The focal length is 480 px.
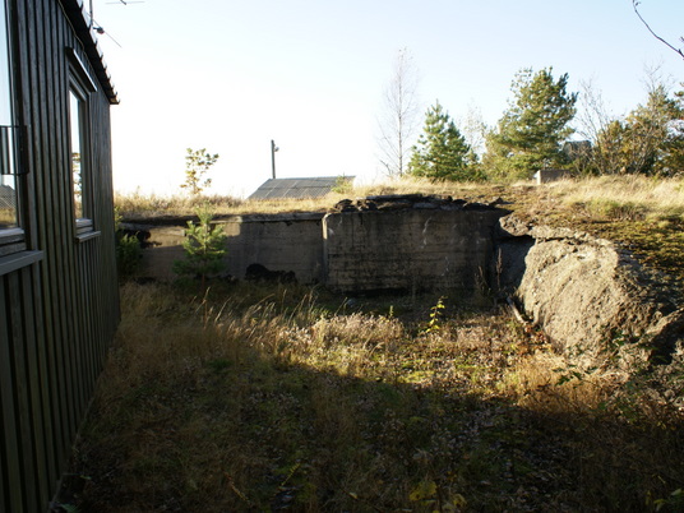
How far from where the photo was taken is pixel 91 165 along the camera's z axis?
4971 mm

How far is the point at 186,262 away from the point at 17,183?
23.1ft

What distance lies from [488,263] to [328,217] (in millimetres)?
3300

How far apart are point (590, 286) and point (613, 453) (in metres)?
2.84

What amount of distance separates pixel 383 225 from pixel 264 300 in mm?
2768

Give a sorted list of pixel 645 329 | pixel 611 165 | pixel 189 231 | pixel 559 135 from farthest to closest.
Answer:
pixel 559 135 → pixel 611 165 → pixel 189 231 → pixel 645 329

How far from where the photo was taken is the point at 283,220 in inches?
412

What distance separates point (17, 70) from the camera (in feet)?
7.71

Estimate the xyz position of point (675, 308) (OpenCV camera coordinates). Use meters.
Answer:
(3.30, 0.51, 4.66)

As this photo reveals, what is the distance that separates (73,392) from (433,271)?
715 centimetres

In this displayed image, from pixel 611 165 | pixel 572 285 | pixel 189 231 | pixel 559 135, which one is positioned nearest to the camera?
pixel 572 285

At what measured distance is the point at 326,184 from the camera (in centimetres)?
2668

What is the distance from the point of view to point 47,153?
2.96m

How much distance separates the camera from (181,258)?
411 inches

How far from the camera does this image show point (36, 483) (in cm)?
235

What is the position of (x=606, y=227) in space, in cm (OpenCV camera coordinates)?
(399, -43, 712)

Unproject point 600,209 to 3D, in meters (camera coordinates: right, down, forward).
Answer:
(4.45, -0.80, 8.13)

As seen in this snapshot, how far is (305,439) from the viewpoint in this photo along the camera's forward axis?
3959mm

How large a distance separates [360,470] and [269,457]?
744mm

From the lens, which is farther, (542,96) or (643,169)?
(542,96)

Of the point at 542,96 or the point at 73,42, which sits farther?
the point at 542,96

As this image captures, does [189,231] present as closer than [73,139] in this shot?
No

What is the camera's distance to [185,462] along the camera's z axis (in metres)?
3.50
